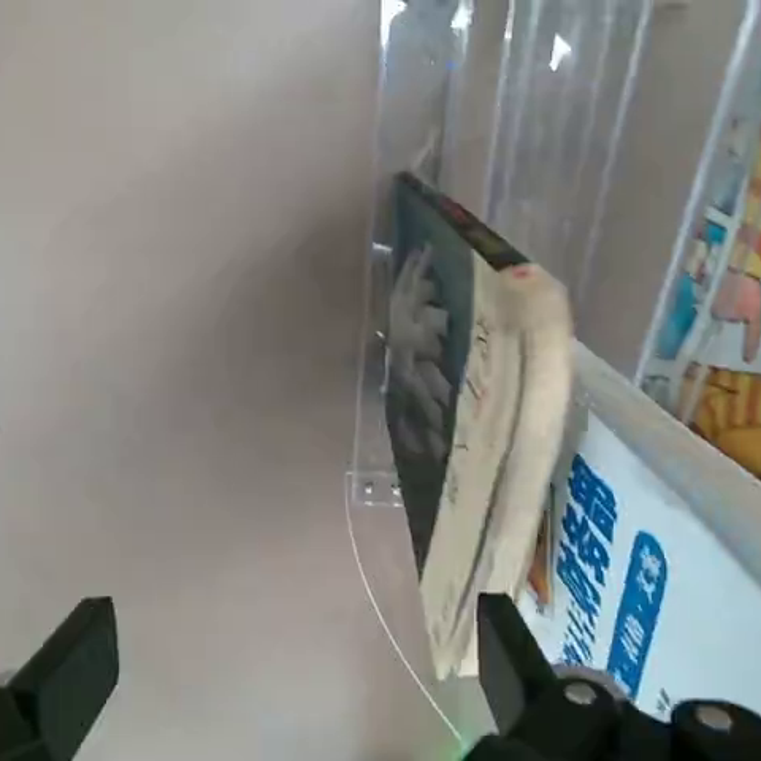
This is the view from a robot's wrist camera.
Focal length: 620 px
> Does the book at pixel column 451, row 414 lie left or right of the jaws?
Should be right.
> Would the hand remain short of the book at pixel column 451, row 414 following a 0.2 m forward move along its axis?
no
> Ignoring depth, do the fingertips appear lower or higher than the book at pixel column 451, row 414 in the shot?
In the shot, the fingertips appear lower than the book at pixel column 451, row 414.
